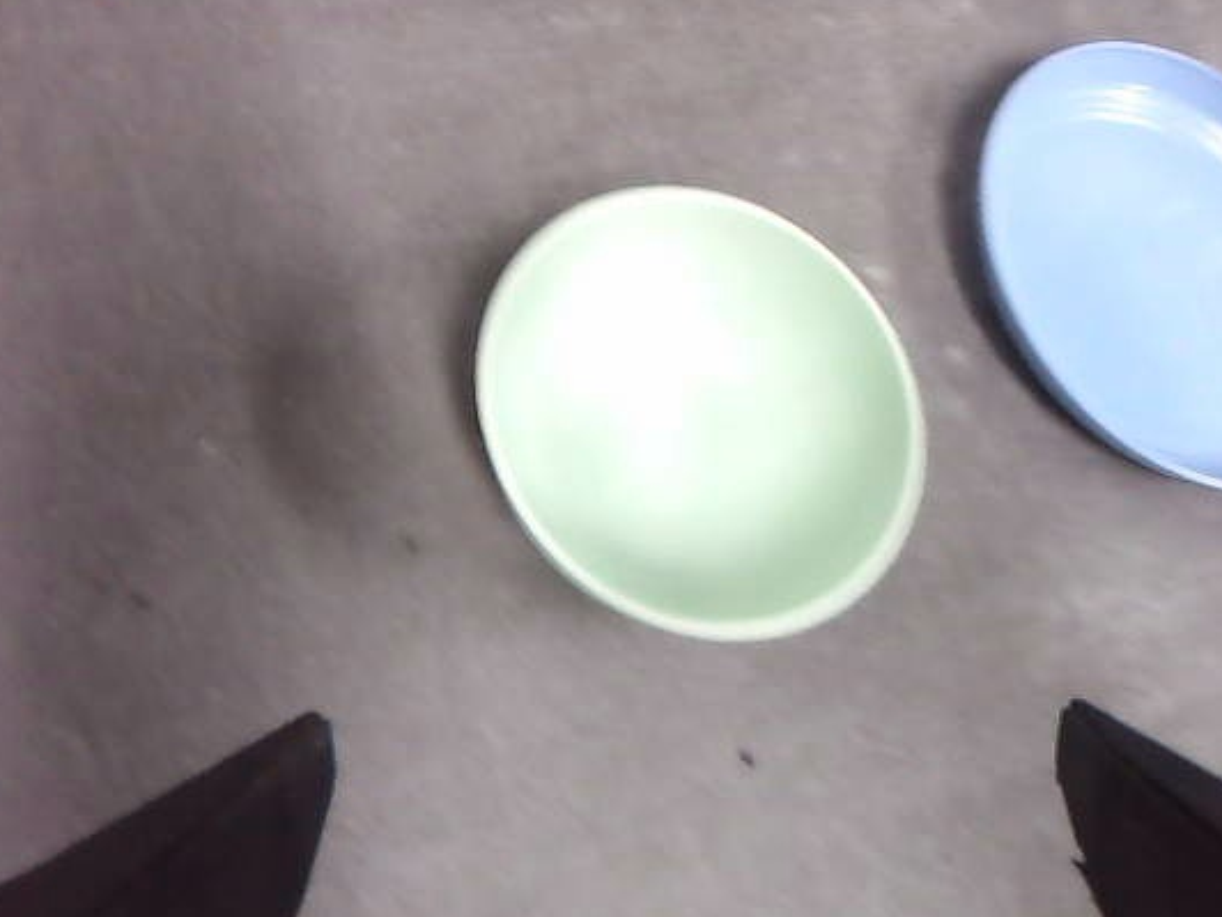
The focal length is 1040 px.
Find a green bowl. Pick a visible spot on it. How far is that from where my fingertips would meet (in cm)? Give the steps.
Where the fingertips would meet: pixel (707, 737), depth ≈ 12.3 cm
Green bowl: pixel (699, 410), depth ≈ 35.5 cm
Ahead = object depth − fingertip depth = 35.5 − 12.3 = 23.2 cm
Right of the fingertips ≈ -0.1 cm
Down from the fingertips ≈ -5.6 cm
Straight-line distance = √(ahead² + right² + down²) = √(23.2² + (-0.1)² + (-5.6)²) = 23.9 cm
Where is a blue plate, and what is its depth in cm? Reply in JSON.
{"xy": [1190, 290], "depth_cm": 44.9}
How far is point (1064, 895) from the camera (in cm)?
35.7
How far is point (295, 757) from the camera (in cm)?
11.2
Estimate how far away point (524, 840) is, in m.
0.305
